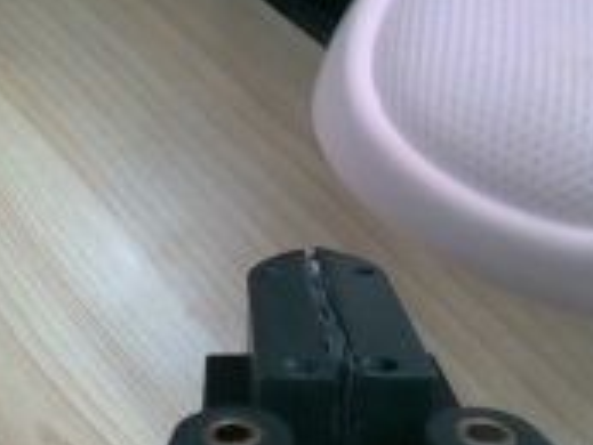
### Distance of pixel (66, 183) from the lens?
Pixel (66, 183) sits about 0.253 m away.

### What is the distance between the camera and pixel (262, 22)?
Close to 0.315 m.

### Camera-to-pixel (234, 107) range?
It's about 0.283 m away.

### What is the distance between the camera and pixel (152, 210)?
Estimated at 0.249 m.

